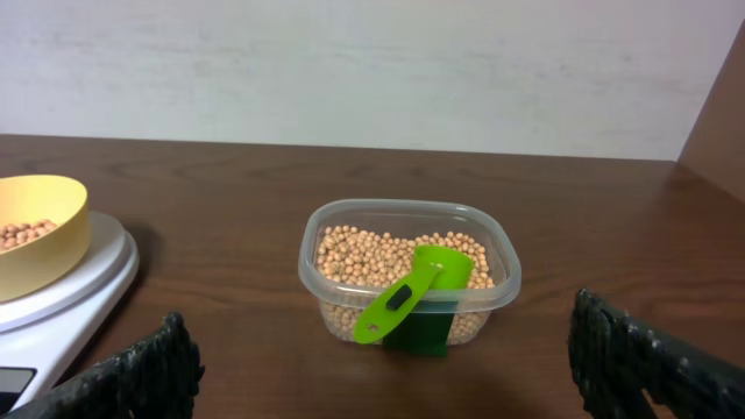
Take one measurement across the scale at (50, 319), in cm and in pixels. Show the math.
Actual size: about 5.3 cm
Opposite edges: (28, 294), (87, 340)
Apparent size = sqrt((87 - 28)^2 + (340 - 294)^2) = 75 px
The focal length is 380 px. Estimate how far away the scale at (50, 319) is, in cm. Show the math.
Depth = focal length * actual size / apparent size = 380 * 5.3 / 75 = 26.9 cm
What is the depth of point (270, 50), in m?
0.536
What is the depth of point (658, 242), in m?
0.435
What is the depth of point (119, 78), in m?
0.552
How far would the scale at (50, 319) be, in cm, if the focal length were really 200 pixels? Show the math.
Depth = focal length * actual size / apparent size = 200 * 5.3 / 75 = 14.1 cm
